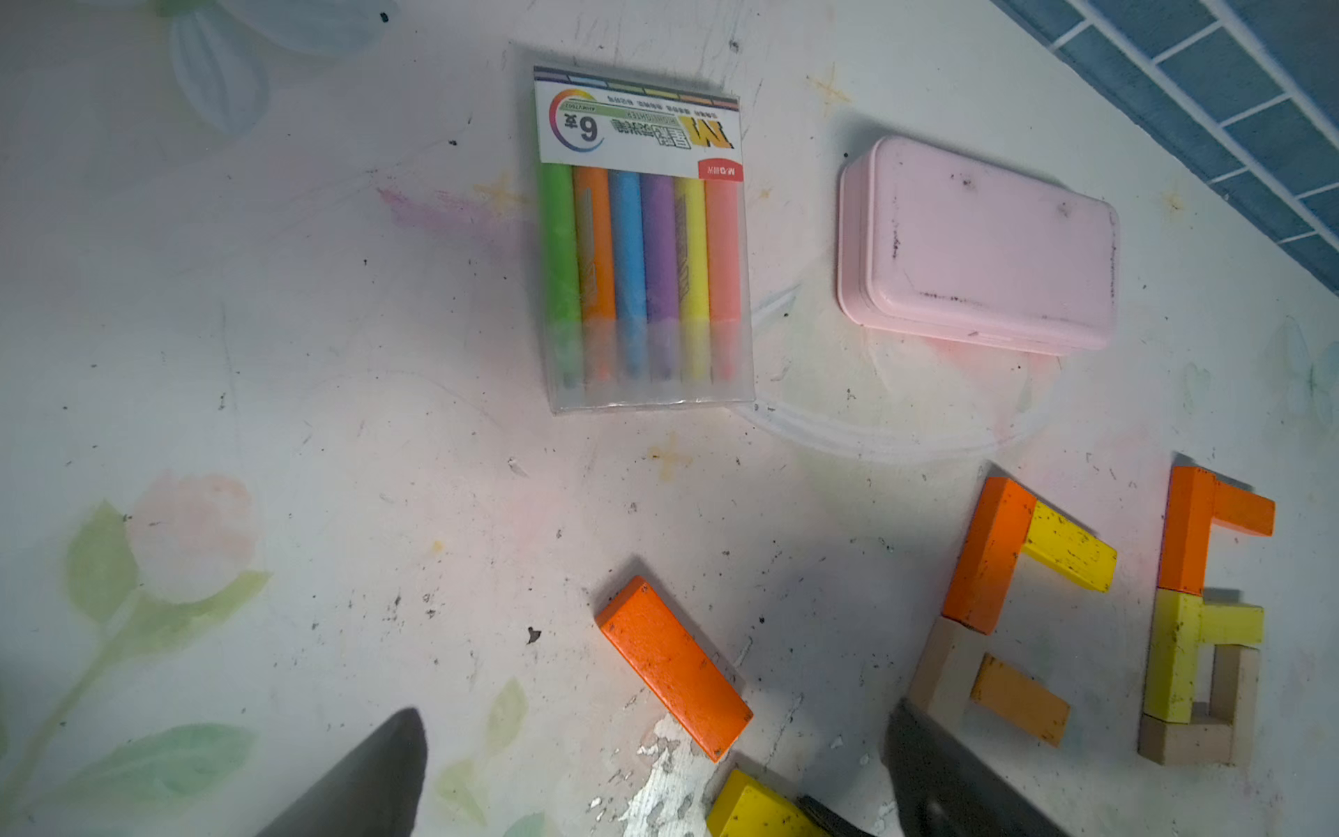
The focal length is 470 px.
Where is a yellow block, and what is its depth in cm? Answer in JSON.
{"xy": [1057, 542], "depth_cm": 30.2}
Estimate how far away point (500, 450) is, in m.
0.207
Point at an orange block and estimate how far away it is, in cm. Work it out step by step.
Pixel: (662, 652)
Opposite edges: (616, 597), (736, 739)
Size in pixels = √((736 - 616)² + (739 - 597)²) = 186 px
Physical size ≈ 9.1 cm
Depth = focal length · physical size / size in pixels = 470 · 9.1 / 186 = 23.0 cm
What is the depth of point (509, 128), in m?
0.208
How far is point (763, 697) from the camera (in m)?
0.250
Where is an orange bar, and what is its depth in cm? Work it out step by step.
Pixel: (1192, 489)
Opposite edges: (1178, 590), (1196, 467)
Size in pixels = √((1196 - 1178)² + (590 - 467)²) = 124 px
Physical size ≈ 8.8 cm
Depth = focal length · physical size / size in pixels = 470 · 8.8 / 124 = 33.4 cm
